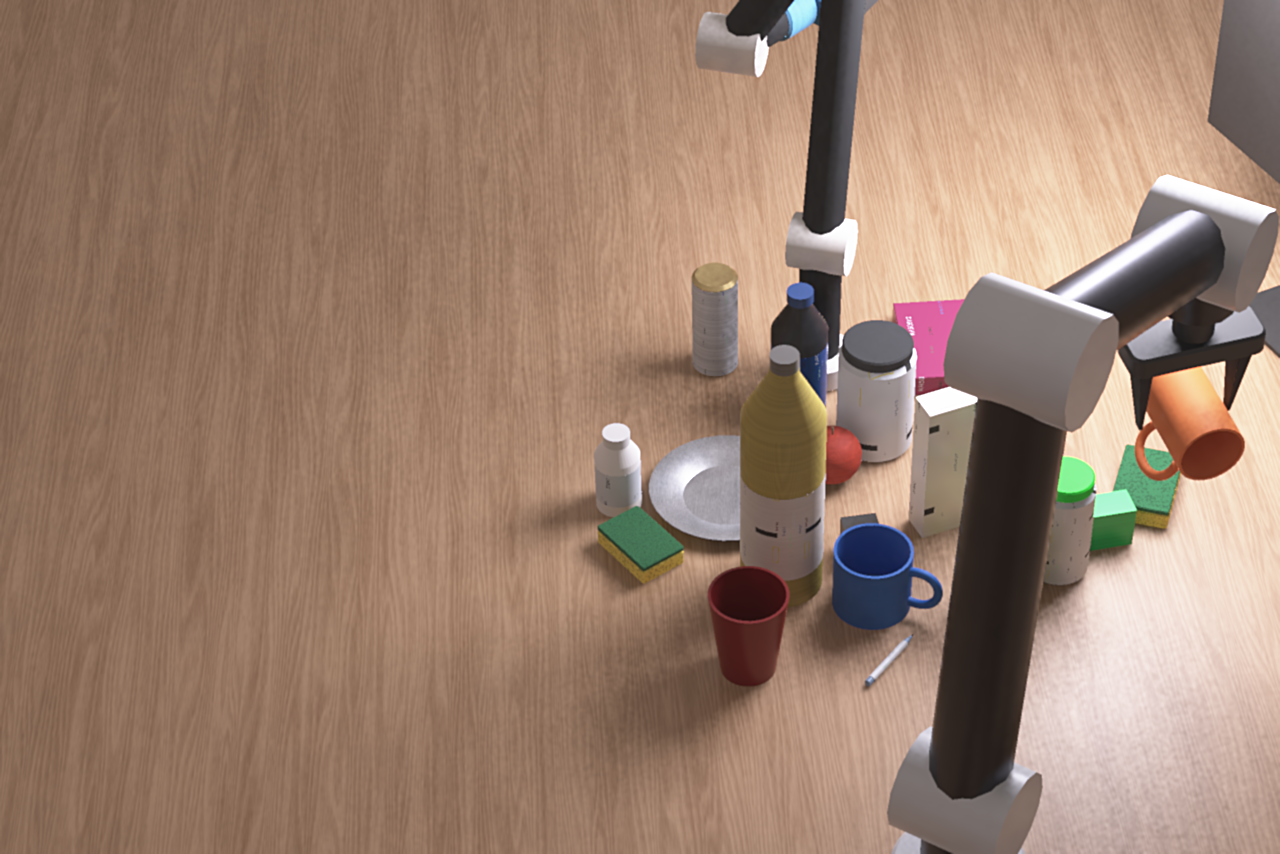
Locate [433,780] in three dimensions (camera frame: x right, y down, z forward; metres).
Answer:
(-0.206, 0.352, 2.679)

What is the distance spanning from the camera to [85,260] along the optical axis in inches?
131.55

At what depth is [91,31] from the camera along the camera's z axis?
12.269ft

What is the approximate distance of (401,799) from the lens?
266.1 centimetres

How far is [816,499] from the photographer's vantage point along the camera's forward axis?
277.1 centimetres

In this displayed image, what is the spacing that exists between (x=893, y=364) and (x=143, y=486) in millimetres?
849

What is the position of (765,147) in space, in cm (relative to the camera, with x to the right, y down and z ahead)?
(16.3, -36.3, 349.0)

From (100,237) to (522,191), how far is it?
0.534 metres

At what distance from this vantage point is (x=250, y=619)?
2.857m

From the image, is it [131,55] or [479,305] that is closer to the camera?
[479,305]

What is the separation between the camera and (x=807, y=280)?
3.033 m

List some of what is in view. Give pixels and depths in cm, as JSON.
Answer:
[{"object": "cup", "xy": [748, 622], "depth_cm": 268.9}, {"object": "sponge", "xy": [1145, 490], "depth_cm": 293.7}]

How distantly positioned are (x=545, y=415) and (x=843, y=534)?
0.441 metres

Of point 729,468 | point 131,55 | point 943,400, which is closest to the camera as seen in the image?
point 943,400

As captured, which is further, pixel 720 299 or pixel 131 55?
pixel 131 55

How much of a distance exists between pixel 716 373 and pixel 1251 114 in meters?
0.707

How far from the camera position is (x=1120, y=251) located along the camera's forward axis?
234.8cm

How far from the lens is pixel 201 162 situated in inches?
137.59
